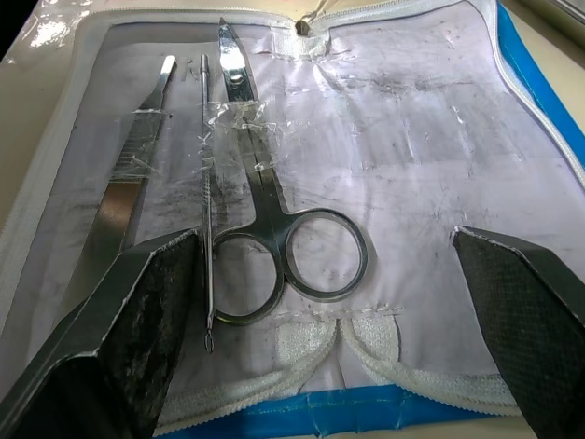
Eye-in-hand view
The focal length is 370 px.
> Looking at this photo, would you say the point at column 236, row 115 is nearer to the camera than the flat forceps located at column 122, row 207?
no
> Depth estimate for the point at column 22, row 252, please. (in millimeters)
The camera is 96mm from the point at column 22, row 252.
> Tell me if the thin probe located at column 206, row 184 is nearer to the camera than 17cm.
yes
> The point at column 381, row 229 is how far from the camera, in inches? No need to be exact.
The camera is 4in from the point at column 381, row 229.
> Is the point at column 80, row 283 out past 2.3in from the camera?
yes
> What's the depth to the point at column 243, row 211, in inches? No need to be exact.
Roughly 4in.
